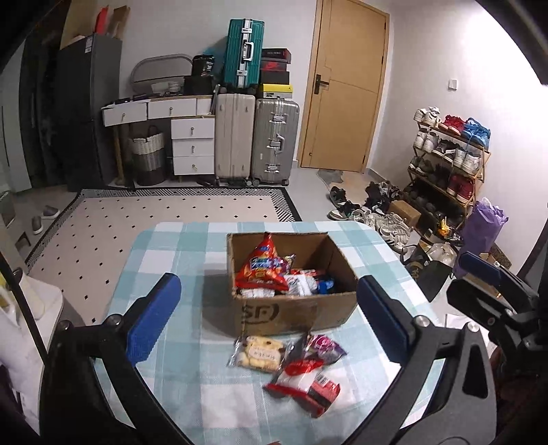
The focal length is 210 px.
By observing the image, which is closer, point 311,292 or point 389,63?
point 311,292

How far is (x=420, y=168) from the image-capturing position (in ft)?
4.578

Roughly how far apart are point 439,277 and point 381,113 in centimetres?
214.4

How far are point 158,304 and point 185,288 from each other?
1.173 ft

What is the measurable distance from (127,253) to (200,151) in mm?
1002

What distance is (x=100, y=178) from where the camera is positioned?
1.487 meters

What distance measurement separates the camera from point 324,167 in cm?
245.0

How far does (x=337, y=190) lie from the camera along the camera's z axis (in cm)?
167.0

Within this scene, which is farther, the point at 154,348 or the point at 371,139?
the point at 371,139

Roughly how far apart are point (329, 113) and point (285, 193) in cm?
112.8

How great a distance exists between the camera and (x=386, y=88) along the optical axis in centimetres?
194.1

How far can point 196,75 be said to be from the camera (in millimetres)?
1296

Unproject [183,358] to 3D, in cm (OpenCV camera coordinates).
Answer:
(-14.1, 23.8, 27.3)

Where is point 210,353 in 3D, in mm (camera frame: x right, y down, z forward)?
(-95, 231, 292)

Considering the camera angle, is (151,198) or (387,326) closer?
(387,326)

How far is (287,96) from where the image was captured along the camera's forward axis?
158.6 cm

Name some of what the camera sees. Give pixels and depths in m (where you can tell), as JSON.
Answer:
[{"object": "yellow biscuit pack", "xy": [257, 352], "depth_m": 0.289}, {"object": "purple packet", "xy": [320, 346], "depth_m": 0.270}, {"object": "table", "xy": [164, 386]}, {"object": "open cardboard box", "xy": [294, 313], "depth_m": 0.300}, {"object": "red bag", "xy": [261, 267], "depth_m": 0.338}, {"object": "red-and-white packet", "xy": [303, 383], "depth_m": 0.225}]

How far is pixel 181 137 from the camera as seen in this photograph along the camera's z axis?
1.515 m
